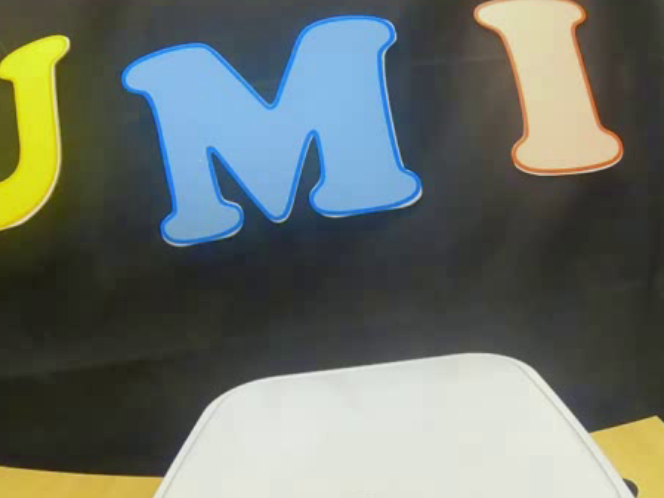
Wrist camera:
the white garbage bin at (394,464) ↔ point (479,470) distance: 4 cm
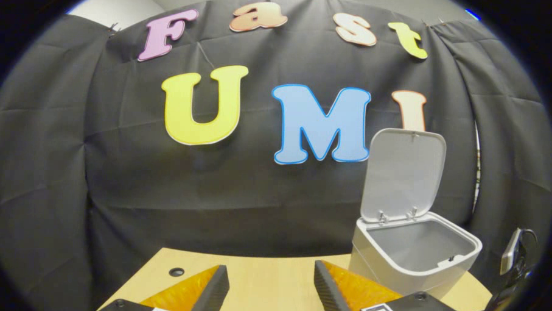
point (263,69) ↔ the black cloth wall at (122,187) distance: 88 cm
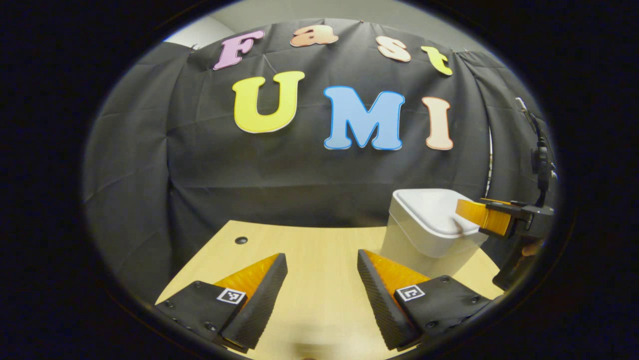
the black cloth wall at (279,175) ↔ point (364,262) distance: 68 cm
